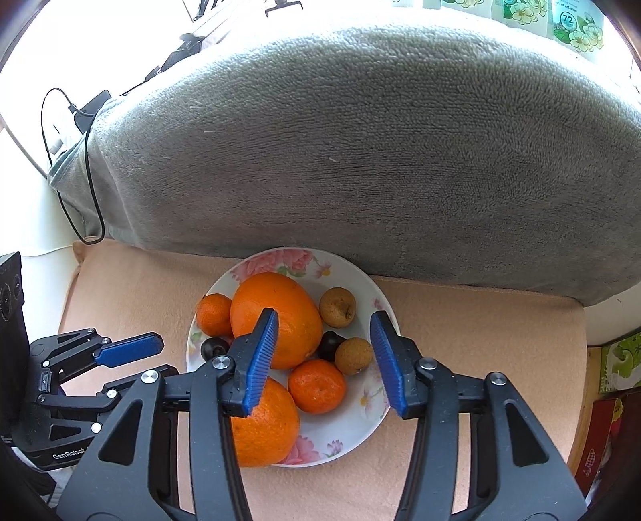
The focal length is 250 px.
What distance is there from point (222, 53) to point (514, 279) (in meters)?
0.22

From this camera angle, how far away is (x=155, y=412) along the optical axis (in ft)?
0.15

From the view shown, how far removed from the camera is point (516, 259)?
0.383 feet

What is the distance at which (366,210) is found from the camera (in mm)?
120

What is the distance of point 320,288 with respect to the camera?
19.7cm

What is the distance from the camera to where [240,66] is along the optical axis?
67mm

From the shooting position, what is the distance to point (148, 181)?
0.404ft

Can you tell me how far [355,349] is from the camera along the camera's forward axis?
6.01 inches

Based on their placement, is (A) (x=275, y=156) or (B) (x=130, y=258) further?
(B) (x=130, y=258)

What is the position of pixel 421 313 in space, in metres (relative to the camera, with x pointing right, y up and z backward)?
(0.078, -0.047, -0.179)

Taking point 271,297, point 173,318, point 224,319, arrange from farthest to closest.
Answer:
point 173,318, point 224,319, point 271,297

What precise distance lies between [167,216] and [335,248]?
12.9 cm

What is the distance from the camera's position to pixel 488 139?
63 millimetres

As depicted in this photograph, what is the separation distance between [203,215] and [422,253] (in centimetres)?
14.7

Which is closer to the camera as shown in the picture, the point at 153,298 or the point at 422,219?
the point at 422,219

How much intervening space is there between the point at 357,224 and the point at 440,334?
0.367 feet

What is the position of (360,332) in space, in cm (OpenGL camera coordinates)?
(2.9, -5.9, -17.5)

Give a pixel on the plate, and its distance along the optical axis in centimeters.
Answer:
(376, 417), 13.1 centimeters
